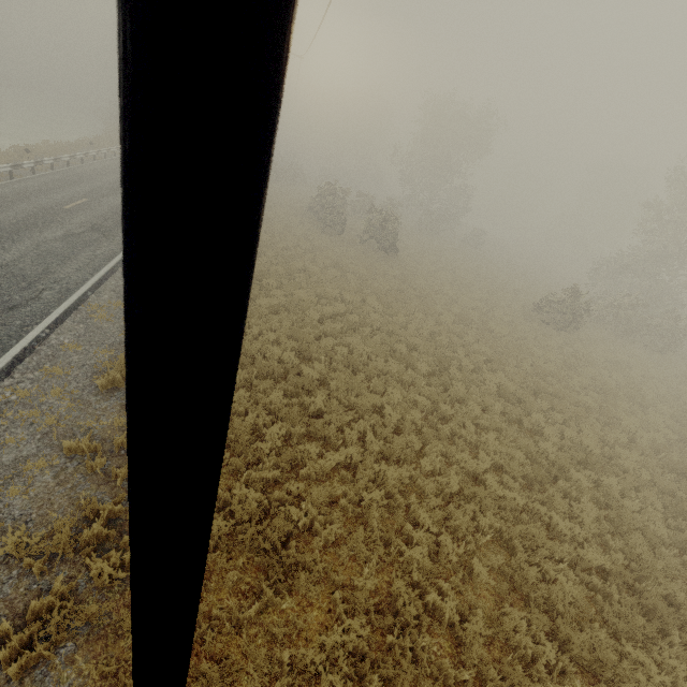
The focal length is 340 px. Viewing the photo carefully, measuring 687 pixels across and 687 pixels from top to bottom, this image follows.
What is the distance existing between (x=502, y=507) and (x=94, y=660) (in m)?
8.04

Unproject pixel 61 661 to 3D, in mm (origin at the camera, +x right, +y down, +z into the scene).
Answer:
(-3509, 3963, 4277)

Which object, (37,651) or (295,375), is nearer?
(37,651)

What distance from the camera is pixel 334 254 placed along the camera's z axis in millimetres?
22219

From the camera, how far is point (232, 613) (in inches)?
203

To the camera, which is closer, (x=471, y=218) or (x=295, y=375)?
(x=295, y=375)

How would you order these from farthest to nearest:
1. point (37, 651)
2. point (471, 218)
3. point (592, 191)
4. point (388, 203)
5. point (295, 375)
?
1. point (471, 218)
2. point (592, 191)
3. point (388, 203)
4. point (295, 375)
5. point (37, 651)

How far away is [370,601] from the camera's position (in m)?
5.64

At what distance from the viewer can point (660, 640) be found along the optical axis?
6445 millimetres

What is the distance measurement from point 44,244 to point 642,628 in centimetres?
1972

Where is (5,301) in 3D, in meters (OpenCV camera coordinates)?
(-9.23, -1.16, 9.39)

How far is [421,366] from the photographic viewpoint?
13.1m

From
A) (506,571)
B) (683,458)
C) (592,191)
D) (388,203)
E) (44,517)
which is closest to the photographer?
(44,517)

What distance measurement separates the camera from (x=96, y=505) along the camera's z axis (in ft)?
18.3

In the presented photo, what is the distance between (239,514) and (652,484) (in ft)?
39.5

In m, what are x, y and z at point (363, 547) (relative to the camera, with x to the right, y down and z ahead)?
(0.38, 3.88, 6.52)

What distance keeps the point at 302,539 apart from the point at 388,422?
405 cm

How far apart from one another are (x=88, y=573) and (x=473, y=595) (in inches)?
258

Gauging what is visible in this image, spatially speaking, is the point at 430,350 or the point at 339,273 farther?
the point at 339,273

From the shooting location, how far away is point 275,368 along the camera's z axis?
10.0 metres

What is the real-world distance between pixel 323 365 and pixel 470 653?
24.4ft

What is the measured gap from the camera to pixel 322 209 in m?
29.0

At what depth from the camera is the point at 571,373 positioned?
16156mm
